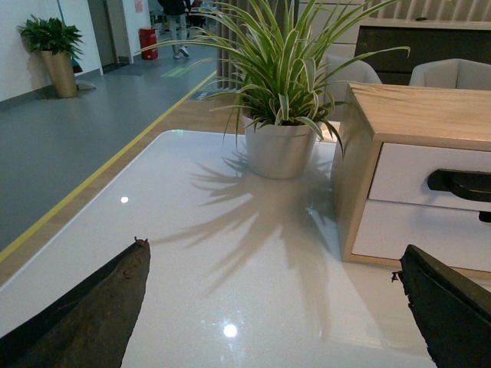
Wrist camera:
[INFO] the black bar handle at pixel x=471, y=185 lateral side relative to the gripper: Right.
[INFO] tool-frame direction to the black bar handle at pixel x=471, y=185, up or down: Down.
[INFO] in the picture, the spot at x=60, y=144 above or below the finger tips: Above.
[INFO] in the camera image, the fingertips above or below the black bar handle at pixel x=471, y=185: Below.
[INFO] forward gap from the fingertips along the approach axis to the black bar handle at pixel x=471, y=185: 0.218 m.
